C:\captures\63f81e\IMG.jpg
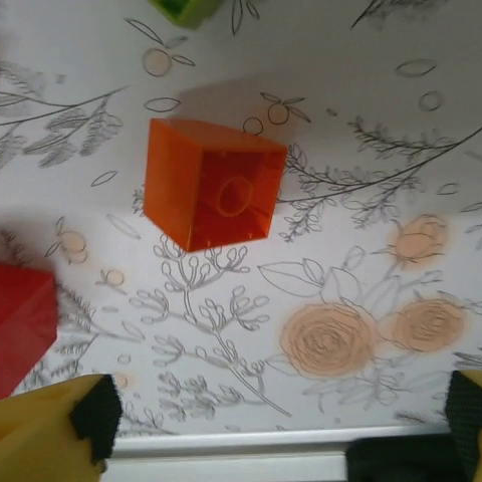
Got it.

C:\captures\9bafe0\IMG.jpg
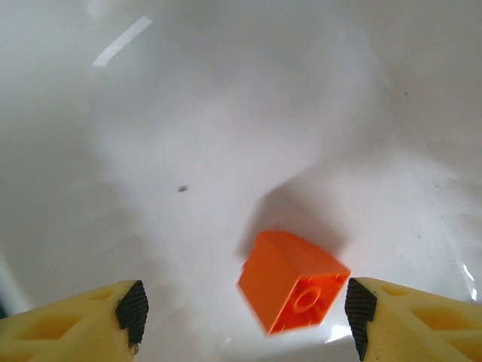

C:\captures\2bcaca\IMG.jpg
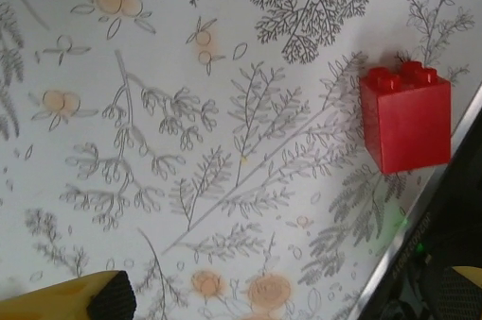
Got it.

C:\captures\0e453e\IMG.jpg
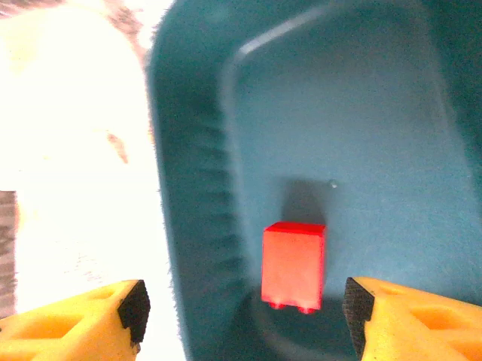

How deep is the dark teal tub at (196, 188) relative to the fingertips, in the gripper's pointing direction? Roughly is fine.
roughly 0.10 metres
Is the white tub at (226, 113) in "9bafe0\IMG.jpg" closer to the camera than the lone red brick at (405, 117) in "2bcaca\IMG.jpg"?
yep
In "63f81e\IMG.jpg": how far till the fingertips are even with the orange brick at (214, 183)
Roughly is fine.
roughly 0.04 metres
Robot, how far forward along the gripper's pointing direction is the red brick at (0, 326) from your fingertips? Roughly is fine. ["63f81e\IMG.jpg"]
roughly 0.03 metres
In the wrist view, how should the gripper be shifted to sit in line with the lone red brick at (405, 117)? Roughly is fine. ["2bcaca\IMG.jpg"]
0.05 metres right, then 0.02 metres up
